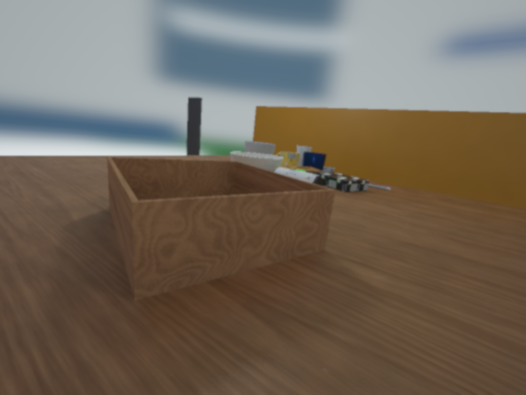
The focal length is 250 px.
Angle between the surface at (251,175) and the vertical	0 deg
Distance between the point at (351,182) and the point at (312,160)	282mm
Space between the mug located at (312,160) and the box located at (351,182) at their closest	124mm
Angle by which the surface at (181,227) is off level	90 deg
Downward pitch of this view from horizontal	14 deg
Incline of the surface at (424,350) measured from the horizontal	0 deg
